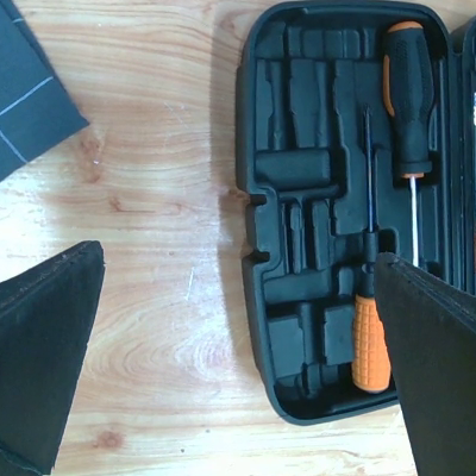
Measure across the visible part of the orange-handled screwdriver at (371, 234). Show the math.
Physical size ≈ 17.0 cm
Edges: (371, 127), (371, 392)
Size in the image = 392 − 127 = 265 px
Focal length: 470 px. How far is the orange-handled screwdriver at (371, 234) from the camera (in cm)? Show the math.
Distance from the camera = focal length × physical size / size in the image = 470 × 17.0 / 265 = 30.2 cm
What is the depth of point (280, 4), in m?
0.26
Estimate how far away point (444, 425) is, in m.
0.10
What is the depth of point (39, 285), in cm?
10.4
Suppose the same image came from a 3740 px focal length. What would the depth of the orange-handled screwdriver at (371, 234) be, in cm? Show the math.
Distance from the camera = focal length × physical size / size in the image = 3740 × 17.0 / 265 = 239.9 cm
